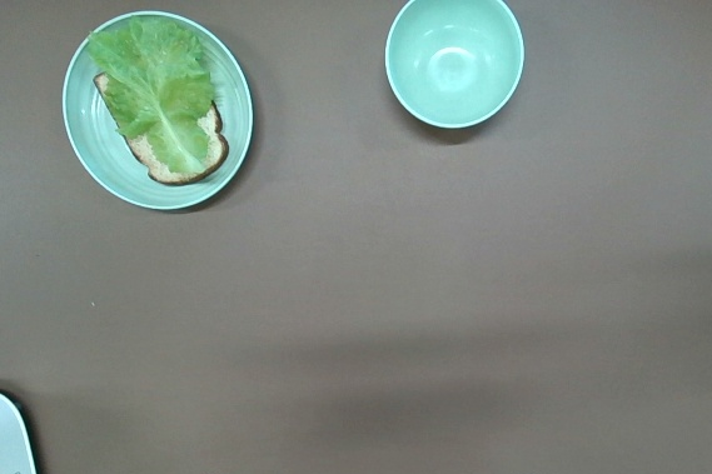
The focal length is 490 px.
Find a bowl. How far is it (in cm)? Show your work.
Pixel: (454, 50)
Opposite edges: (386, 64), (522, 64)
Size in the image = 522 - 386 = 136 px
Real size ≈ 13.5 cm
Distance from the camera = focal length * real size / size in the image = 490 * 13.5 / 136 = 48.6 cm
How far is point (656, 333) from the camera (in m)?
0.562
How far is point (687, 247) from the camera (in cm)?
54.6
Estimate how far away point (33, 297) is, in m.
0.561
